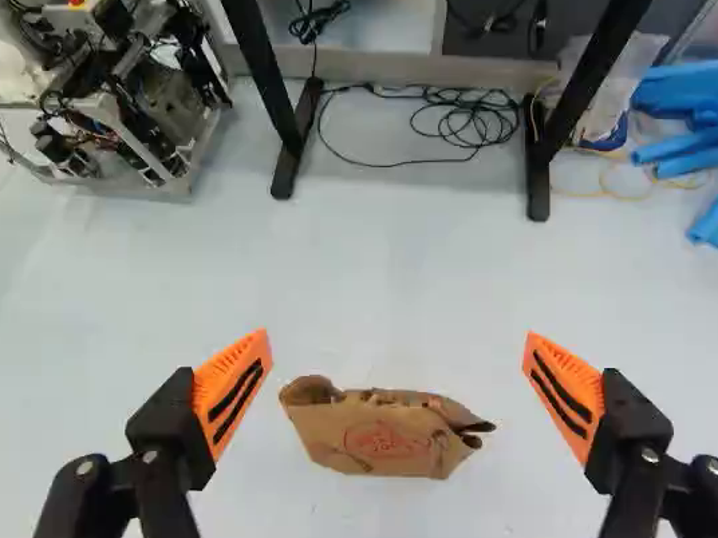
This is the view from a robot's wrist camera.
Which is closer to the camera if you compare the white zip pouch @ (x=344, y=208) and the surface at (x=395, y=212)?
Not in frame
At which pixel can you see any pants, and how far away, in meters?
Not in this picture
